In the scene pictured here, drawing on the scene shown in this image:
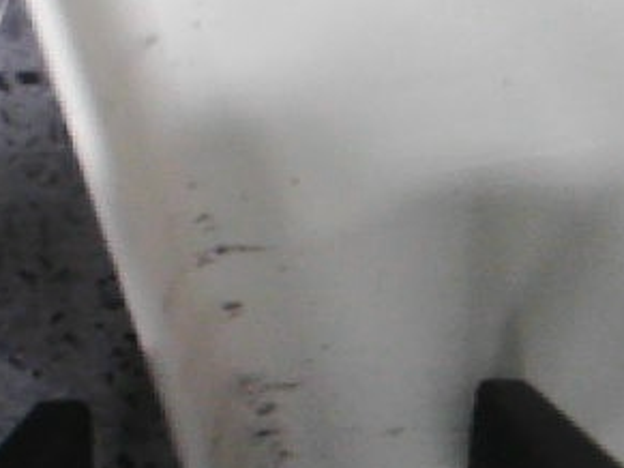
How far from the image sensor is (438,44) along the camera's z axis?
0.389 feet

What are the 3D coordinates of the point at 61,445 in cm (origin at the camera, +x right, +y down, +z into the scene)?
(-2.4, 2.1, 10.3)

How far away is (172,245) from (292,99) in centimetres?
2.3

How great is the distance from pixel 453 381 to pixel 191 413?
32 millimetres

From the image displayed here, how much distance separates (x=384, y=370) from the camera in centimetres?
12.8

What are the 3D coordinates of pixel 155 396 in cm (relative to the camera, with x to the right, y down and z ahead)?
(-1.9, 2.0, 13.0)

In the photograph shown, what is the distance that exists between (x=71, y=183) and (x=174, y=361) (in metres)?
0.03

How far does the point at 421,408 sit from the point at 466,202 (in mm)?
26

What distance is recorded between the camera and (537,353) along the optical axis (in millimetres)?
127

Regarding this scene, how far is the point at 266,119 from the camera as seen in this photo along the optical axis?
121mm

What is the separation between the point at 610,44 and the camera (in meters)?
0.12

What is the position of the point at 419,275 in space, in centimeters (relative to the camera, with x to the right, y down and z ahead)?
(1.3, 0.5, 12.5)

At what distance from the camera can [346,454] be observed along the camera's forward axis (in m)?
0.13

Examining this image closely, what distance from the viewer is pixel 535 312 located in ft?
0.41

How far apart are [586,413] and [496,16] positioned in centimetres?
4.9

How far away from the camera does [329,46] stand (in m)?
0.12

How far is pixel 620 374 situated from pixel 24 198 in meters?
0.07

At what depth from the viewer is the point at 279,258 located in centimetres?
12.5
